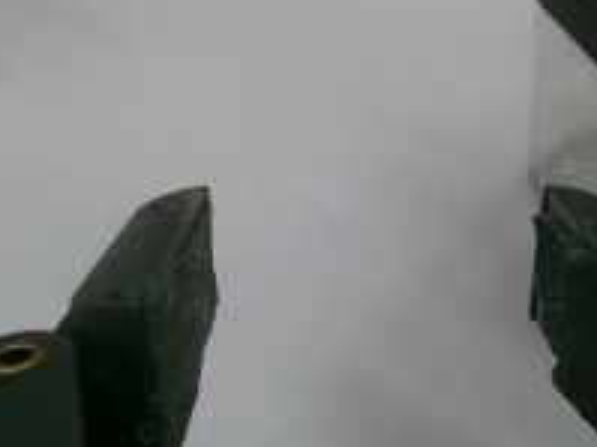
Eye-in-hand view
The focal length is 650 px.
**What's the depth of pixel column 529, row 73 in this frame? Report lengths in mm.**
I'd say 217 mm.

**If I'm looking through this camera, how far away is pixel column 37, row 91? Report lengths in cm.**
I'd say 27.3 cm.

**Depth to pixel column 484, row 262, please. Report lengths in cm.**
Maybe 17.8 cm.

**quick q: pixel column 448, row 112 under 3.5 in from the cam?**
No.

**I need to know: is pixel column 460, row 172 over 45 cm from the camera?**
No.

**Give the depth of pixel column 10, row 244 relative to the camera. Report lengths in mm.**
About 222 mm.

